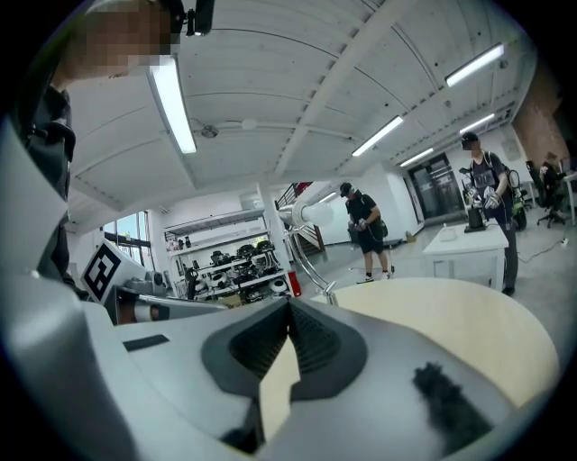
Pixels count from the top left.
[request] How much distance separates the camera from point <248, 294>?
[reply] 237.9 cm or so.
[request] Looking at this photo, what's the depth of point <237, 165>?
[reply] 262.8 cm or so.
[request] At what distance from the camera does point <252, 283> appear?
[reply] About 224.8 cm.
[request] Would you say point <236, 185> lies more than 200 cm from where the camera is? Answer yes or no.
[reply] yes
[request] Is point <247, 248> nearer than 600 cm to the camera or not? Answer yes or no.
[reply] yes
